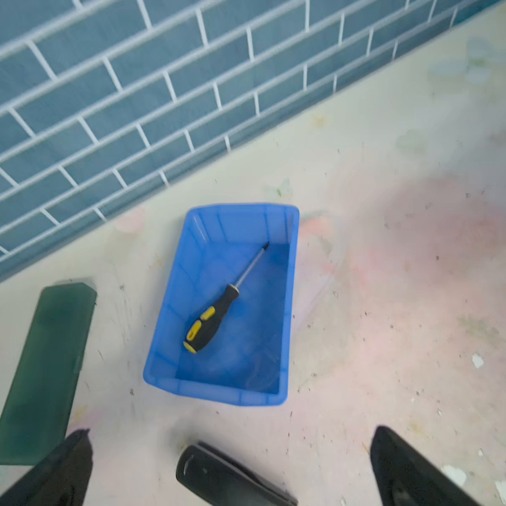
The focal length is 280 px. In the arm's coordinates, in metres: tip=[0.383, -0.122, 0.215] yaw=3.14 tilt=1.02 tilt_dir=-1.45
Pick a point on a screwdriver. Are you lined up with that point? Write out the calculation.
Screwdriver: pixel (203, 329)
Spot straight below the gripper: (272, 444)
Offset right in the image ~ -0.064 m
Offset up in the image ~ 0.102 m
Image right, in the arm's axes = (cos(yaw), sin(yaw)) = (cos(3.14), sin(3.14)) = (-1.000, 0.002)
Image up, in the arm's axes = (-sin(yaw), cos(yaw)) = (-0.002, -1.000)
Move = offset right * image right + offset up * image up = -0.064 * (-1.000, 0.002) + 0.102 * (-0.002, -1.000) = (0.064, -0.102) m
New position = tip + move = (0.383, -0.122) + (0.064, -0.102) = (0.447, -0.224) m
Length of the move = sqrt(0.064**2 + (-0.102)**2) = 0.120 m
Lined up (within 0.02 m)? 0.120 >= 0.02, so no
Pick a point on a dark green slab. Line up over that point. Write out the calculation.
Dark green slab: pixel (32, 426)
Spot straight below the gripper: (272, 444)
Offset right in the image ~ -0.254 m
Offset up in the image ~ 0.020 m
Image right, in the arm's axes = (cos(yaw), sin(yaw)) = (cos(3.14), sin(3.14)) = (-1.000, 0.002)
Image up, in the arm's axes = (-sin(yaw), cos(yaw)) = (-0.002, -1.000)
Move = offset right * image right + offset up * image up = -0.254 * (-1.000, 0.002) + 0.020 * (-0.002, -1.000) = (0.254, -0.021) m
New position = tip + move = (0.383, -0.122) + (0.254, -0.021) = (0.637, -0.143) m
Length of the move = sqrt(0.254**2 + (-0.021)**2) = 0.255 m
Lined up before moving (within 0.02 m)? 0.255 >= 0.02, so no
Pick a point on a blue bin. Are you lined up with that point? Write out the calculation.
Blue bin: pixel (237, 371)
Spot straight below the gripper: (272, 444)
Offset right in the image ~ -0.032 m
Offset up in the image ~ 0.064 m
Image right, in the arm's axes = (cos(yaw), sin(yaw)) = (cos(3.14), sin(3.14)) = (-1.000, 0.002)
Image up, in the arm's axes = (-sin(yaw), cos(yaw)) = (-0.002, -1.000)
Move = offset right * image right + offset up * image up = -0.032 * (-1.000, 0.002) + 0.064 * (-0.002, -1.000) = (0.032, -0.064) m
New position = tip + move = (0.383, -0.122) + (0.032, -0.064) = (0.415, -0.186) m
Length of the move = sqrt(0.032**2 + (-0.064)**2) = 0.072 m
Lined up (within 0.02 m)? 0.072 >= 0.02, so no
